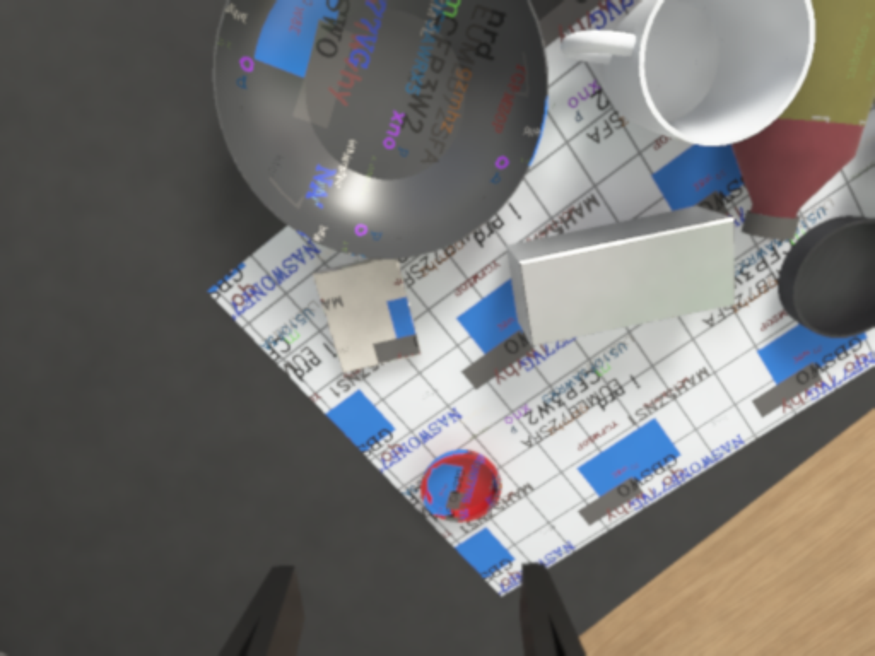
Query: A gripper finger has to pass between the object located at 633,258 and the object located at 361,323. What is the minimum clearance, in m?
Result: 0.07
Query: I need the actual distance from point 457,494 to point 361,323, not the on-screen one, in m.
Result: 0.16
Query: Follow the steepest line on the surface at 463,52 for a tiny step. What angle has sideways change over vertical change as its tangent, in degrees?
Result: 60
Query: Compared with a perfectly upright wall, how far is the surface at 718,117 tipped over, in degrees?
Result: 6
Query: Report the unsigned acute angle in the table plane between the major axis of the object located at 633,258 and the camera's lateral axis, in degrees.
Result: 11
